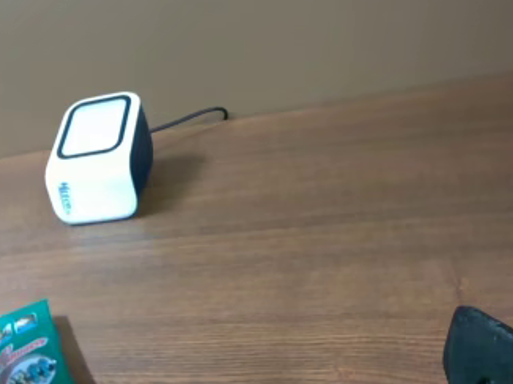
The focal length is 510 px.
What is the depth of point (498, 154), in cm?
43.8
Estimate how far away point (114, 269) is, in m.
0.432
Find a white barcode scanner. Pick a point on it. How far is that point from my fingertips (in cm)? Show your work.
Where the fingertips would meet: pixel (197, 330), depth ≈ 9.5 cm
White barcode scanner: pixel (103, 152), depth ≈ 49.1 cm
Ahead = object depth - fingertip depth = 49.1 - 9.5 = 39.6 cm
Right of the fingertips ≈ -9.1 cm
Down from the fingertips ≈ -2.5 cm
Straight-line distance = √(ahead² + right² + down²) = √(39.6² + (-9.1)² + (-2.5)²) = 40.7 cm
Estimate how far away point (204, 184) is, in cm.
52.1
